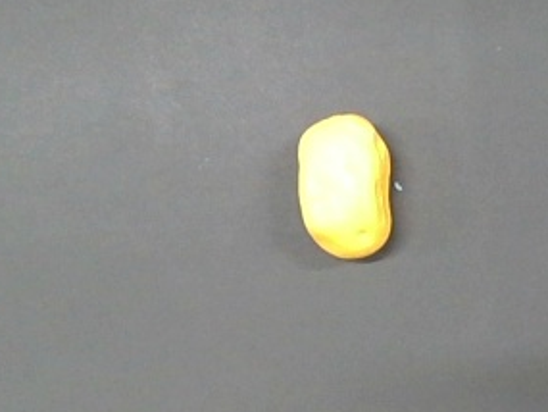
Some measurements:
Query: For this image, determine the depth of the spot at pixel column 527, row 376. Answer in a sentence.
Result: The image puts the spot at pixel column 527, row 376 at a depth of 49.9 cm.
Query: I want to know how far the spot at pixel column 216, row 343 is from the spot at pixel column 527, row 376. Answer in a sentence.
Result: Taking depth into account, the spot at pixel column 216, row 343 and the spot at pixel column 527, row 376 are 22.3 cm apart.
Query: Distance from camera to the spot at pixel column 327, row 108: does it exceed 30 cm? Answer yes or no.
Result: yes
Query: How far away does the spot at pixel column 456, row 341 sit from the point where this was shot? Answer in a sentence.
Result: As far as I can tell, the spot at pixel column 456, row 341 is 50.8 cm from the camera.
